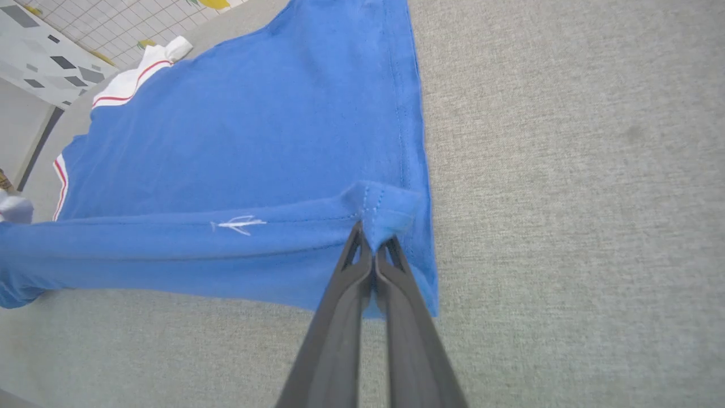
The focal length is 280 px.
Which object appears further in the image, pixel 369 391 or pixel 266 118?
pixel 266 118

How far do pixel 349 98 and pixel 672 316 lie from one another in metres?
0.203

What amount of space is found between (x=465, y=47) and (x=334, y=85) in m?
0.094

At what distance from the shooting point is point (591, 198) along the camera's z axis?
0.424ft

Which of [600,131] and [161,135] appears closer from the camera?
[600,131]

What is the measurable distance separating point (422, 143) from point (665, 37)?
0.449 feet

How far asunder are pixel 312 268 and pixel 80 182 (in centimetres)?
33.4

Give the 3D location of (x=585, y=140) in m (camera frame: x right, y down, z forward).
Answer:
(0.111, -0.031, 0.137)

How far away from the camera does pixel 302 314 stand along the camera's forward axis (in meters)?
0.166

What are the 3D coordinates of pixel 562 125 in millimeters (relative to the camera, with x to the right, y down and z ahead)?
(104, -40, 143)

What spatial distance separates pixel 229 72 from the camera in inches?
10.52

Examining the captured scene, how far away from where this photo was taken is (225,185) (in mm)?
218

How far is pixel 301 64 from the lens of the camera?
23.3 centimetres

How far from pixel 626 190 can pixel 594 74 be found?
0.066 meters

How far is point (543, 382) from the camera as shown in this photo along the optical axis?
11.6cm

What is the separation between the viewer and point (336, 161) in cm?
18.5

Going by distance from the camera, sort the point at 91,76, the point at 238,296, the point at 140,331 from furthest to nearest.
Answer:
the point at 91,76 → the point at 140,331 → the point at 238,296

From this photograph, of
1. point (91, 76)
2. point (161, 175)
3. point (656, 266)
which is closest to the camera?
point (656, 266)

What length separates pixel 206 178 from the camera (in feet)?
0.748

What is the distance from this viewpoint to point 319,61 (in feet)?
0.738

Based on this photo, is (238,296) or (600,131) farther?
(238,296)

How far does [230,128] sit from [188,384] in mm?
196

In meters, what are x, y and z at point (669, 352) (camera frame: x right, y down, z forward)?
(0.121, 0.059, 0.103)
